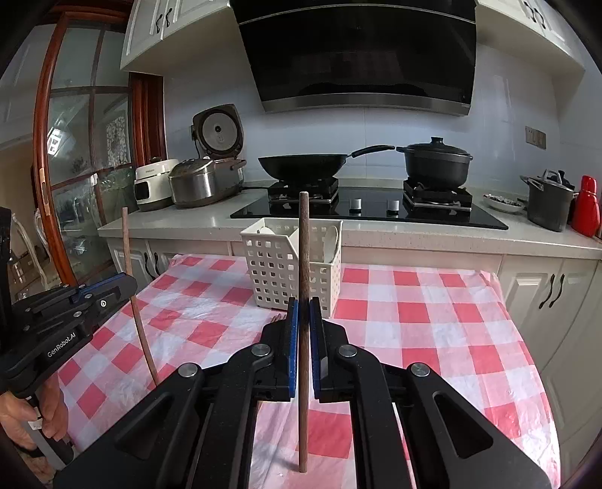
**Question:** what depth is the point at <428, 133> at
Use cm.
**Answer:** 84.4 cm

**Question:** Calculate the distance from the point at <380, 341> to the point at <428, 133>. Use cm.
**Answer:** 95.6 cm

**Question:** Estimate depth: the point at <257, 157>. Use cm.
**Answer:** 109.2 cm

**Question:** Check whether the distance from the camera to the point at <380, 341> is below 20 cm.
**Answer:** no

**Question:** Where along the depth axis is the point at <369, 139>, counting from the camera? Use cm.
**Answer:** 93.1 cm

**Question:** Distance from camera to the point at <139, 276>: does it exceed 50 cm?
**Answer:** yes

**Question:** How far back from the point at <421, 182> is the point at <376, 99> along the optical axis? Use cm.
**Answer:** 12.5 cm

